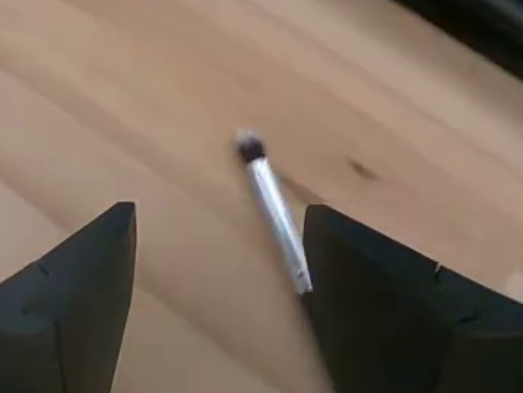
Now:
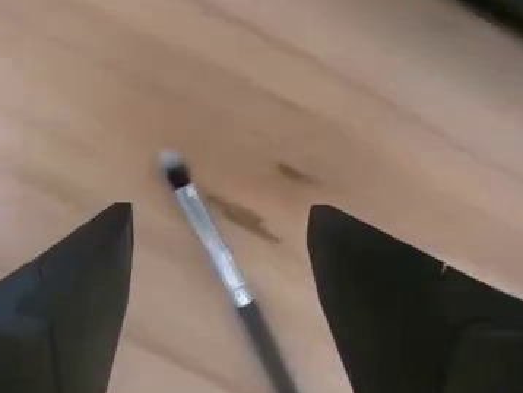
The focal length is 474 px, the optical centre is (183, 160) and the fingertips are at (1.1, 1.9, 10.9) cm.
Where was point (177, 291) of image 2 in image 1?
[242, 269]
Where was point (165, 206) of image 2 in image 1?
[239, 179]
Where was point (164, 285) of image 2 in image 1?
[233, 262]
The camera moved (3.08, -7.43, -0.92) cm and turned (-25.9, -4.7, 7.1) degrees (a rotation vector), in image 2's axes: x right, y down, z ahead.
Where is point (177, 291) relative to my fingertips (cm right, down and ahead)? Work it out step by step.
Same point in image 1: (242, 269)
Lens distortion: small
Corrected for the turn = (242, 269) rotated by (25.9, 4.7, -7.1) degrees = (283, 41)
Disparity in y = 41 - 291 = -250 px
Pixels from centre = 41 - 160 = -119 px
Depth = (focal length × move down - pixels from centre × move ahead) / disparity = (474 × (-7.43) - (-119) × (-0.92)) / (-250) = (-3521.82 - 109.48) / (-250) = -3631.3 / (-250) = 14.5 cm
Right of the camera = (x - centre x) × depth / focal length = (177 - 183) × 14.5 / 474 = -0.2 cm
Down from the camera = (y - centre y) × depth / focal length = (291 - 160) × 14.5 / 474 = 4.0 cm
From the fingertips = (right, down, depth) - fingertips = (-0.2, 4.0, 14.5) - (1.1, 1.9, 10.9) = (-1.3, 2.1, 3.6) cm
Between the fingers? no
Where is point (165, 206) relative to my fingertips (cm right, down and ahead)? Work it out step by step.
Same point in image 1: (239, 179)
Lens distortion: small
Corrected for the turn = (239, 179) rotated by (25.9, 4.7, -7.1) degrees = (274, -59)
Disparity in y = -59 - 206 = -265 px
Pixels from centre = -59 - 160 = -219 px
Depth = (focal length × move down - pixels from centre × move ahead) / disparity = (474 × (-7.43) - (-219) × (-0.92)) / (-265) = (-3521.82 - 201.48) / (-265) = -3723.3 / (-265) = 14.1 cm
Right of the camera = (x - centre x) × depth / focal length = (165 - 183) × 14.1 / 474 = -0.5 cm
Down from the camera = (y - centre y) × depth / focal length = (206 - 160) × 14.1 / 474 = 1.4 cm
From the fingertips = (right, down, depth) - fingertips = (-0.5, 1.4, 14.1) - (1.1, 1.9, 10.9) = (-1.6, -0.5, 3.2) cm
Between the fingers? no
